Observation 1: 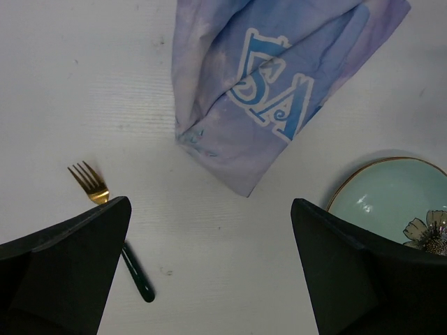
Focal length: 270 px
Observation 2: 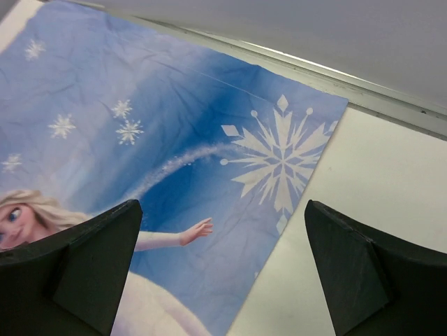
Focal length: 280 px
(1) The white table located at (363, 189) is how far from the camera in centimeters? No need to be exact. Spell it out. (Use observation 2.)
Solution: thirty-four centimetres
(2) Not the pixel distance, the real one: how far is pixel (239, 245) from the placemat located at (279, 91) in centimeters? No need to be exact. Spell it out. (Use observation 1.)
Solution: twenty centimetres
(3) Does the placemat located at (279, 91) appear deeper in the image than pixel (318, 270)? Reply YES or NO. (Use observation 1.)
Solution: YES
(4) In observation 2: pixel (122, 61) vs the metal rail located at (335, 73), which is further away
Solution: pixel (122, 61)
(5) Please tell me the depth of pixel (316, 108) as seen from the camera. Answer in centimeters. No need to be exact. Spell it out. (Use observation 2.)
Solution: thirty-eight centimetres
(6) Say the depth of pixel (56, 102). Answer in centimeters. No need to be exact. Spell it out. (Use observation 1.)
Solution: thirty centimetres
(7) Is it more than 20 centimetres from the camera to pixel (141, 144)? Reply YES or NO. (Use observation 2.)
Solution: YES
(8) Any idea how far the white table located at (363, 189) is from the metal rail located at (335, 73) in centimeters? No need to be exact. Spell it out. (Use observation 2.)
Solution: seventeen centimetres
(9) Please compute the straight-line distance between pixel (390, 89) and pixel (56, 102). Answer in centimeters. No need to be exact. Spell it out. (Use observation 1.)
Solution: forty centimetres
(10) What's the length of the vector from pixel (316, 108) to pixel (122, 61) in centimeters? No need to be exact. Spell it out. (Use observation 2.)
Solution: thirty-two centimetres
